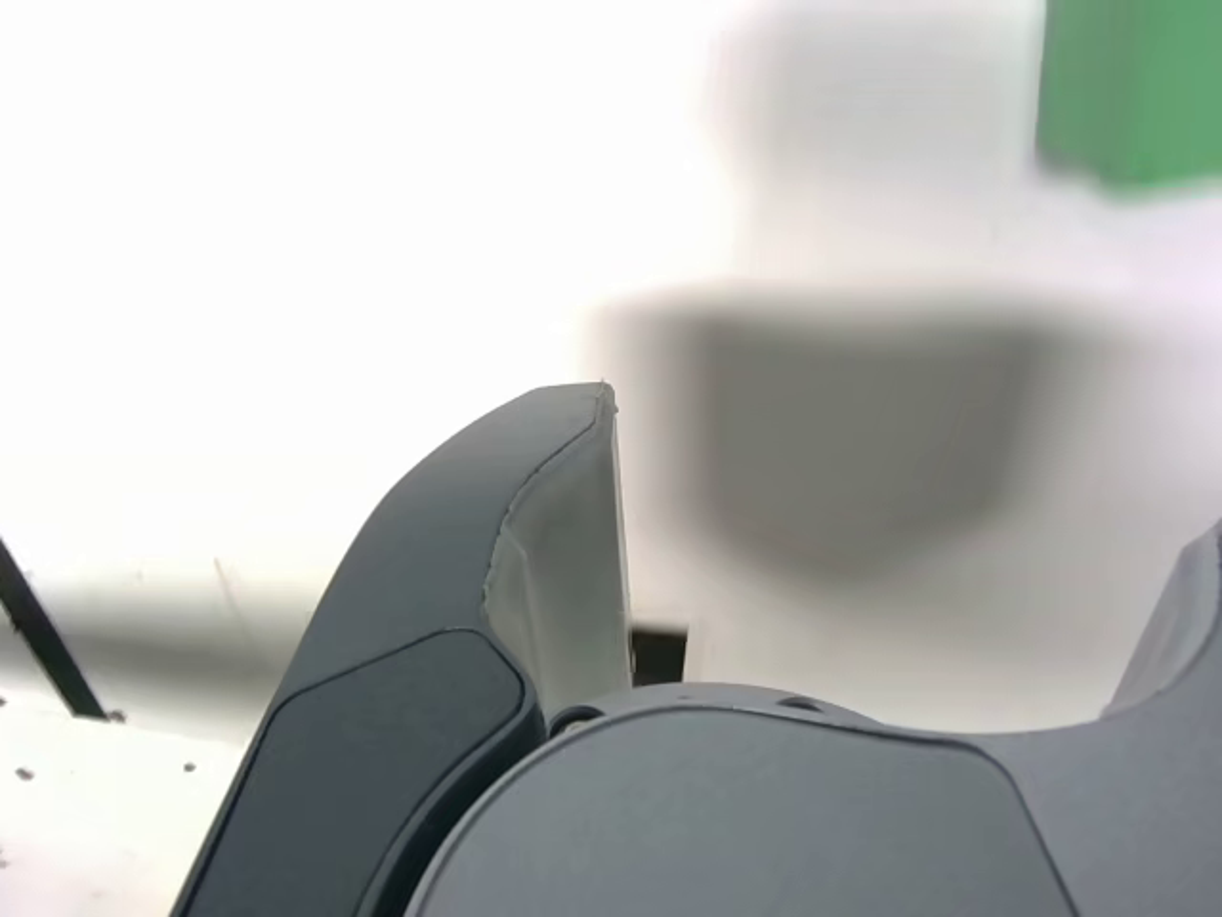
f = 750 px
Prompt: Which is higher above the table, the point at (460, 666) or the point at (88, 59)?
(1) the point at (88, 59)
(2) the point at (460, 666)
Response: 2

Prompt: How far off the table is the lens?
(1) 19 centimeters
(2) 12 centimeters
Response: 1

